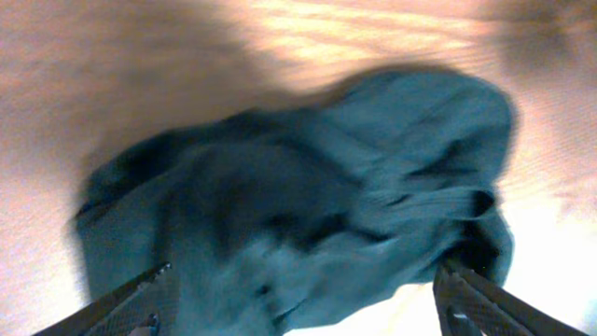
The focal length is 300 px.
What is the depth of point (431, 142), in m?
0.22
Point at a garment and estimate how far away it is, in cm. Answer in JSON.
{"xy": [303, 206], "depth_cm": 20.0}
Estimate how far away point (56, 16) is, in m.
0.16
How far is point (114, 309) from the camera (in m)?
0.06
